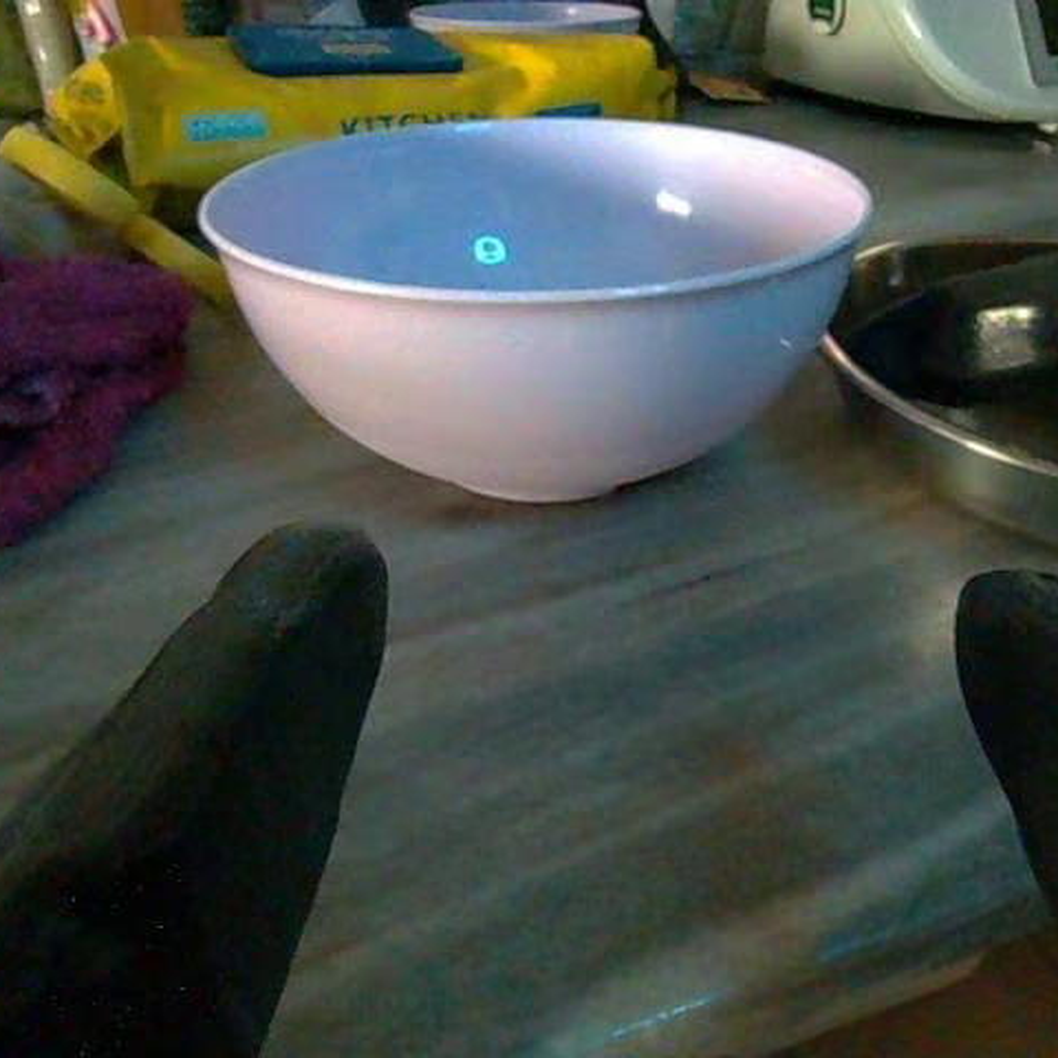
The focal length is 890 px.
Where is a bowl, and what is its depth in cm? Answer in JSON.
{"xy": [530, 300], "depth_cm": 13.1}
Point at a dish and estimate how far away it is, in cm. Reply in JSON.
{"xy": [1045, 472], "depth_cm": 17.1}
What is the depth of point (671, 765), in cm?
13.8
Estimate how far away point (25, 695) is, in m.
0.15
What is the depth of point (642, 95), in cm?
38.7
